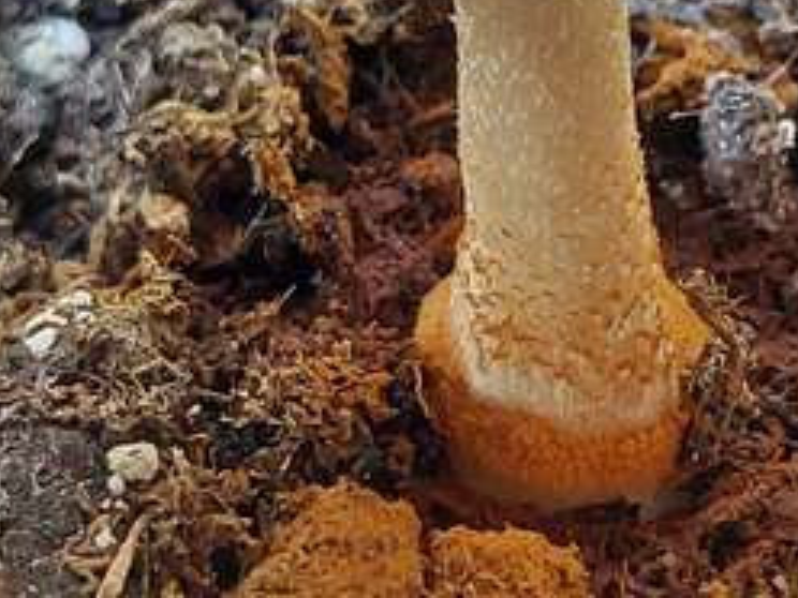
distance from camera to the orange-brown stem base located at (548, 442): 25.1 cm
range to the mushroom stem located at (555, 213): 24.1 cm
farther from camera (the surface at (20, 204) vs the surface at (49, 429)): the surface at (20, 204)
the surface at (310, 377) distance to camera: 25.4 cm
